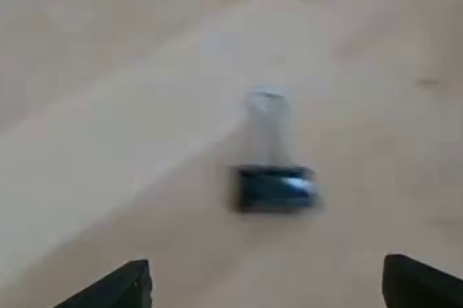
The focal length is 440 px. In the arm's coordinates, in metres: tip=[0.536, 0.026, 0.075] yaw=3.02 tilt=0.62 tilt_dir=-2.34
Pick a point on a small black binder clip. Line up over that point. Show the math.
Small black binder clip: pixel (273, 186)
Going straight down, the gripper lands at: (178, 264)
Offset right in the picture ≈ 0.040 m
Offset up in the picture ≈ 0.032 m
Picture right, in the arm's axes = (cos(yaw), sin(yaw)) = (cos(3.02), sin(3.02)) = (-0.993, 0.121)
Picture up, in the arm's axes = (-sin(yaw), cos(yaw)) = (-0.121, -0.993)
Move = offset right × picture right + offset up × picture up = 0.040 × (-0.993, 0.121) + 0.032 × (-0.121, -0.993) = (-0.044, -0.027) m
New position = tip + move = (0.536, 0.026) + (-0.044, -0.027) = (0.492, -0.001) m
Distance to move = √((-0.044)² + (-0.027)²) = 0.052 m
Lined up already (within 0.02 m)? 0.052 ≥ 0.02, so no
